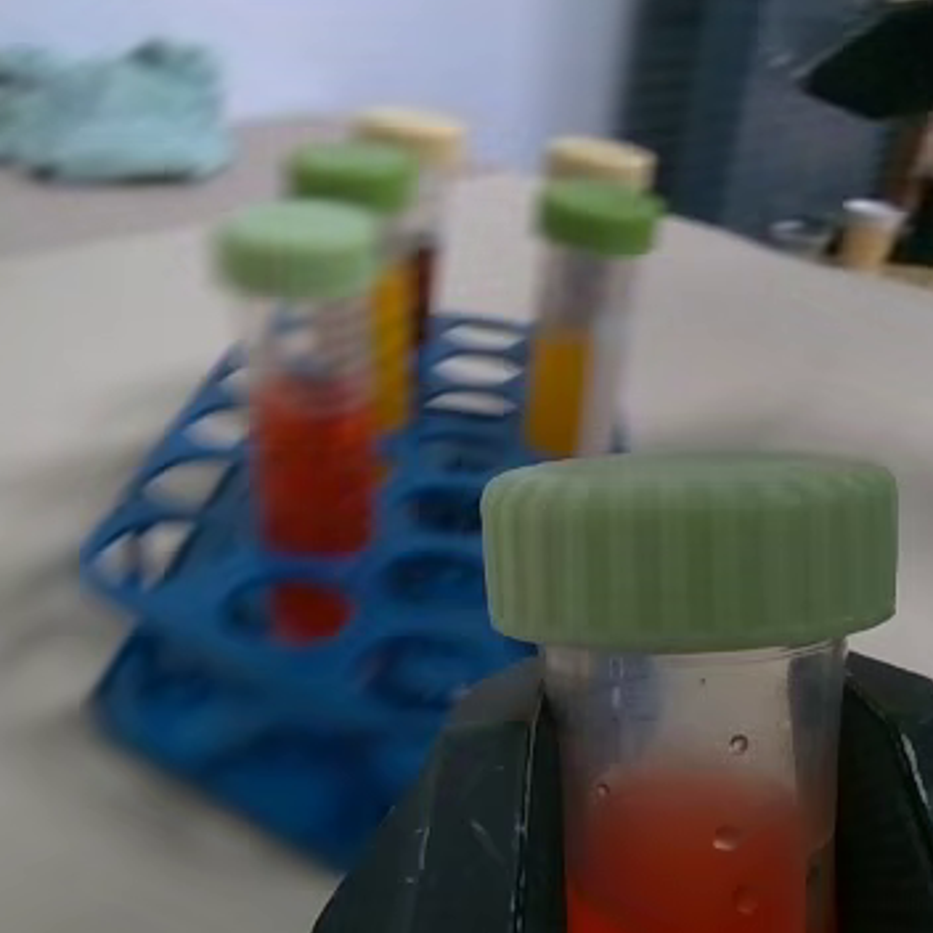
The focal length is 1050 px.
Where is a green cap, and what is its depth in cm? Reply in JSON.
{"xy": [645, 552], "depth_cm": 7.2}
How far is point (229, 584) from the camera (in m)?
0.232
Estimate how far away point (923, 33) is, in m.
0.282
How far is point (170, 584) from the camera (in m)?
0.228
